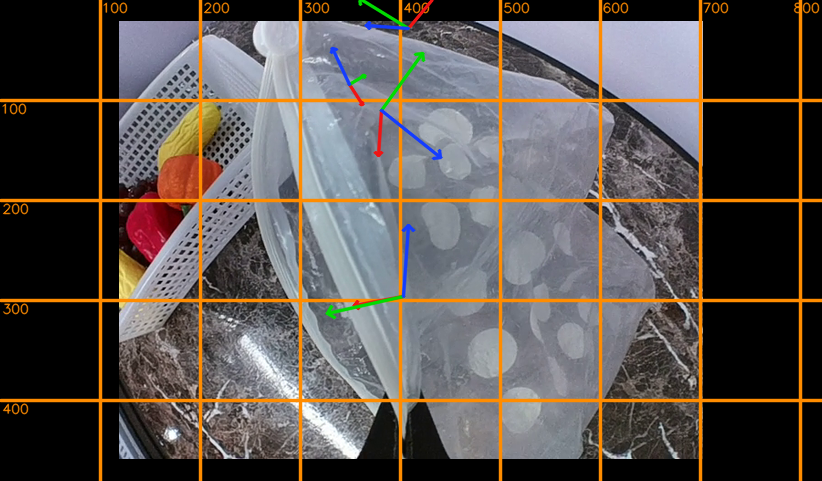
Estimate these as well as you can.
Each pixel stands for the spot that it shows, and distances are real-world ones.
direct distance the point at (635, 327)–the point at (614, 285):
48 mm
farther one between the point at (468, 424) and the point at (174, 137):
the point at (174, 137)
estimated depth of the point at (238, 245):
313 mm
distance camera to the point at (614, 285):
241 mm
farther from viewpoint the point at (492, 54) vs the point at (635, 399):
the point at (492, 54)
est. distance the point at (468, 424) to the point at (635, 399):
166 mm
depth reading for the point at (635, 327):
230 mm
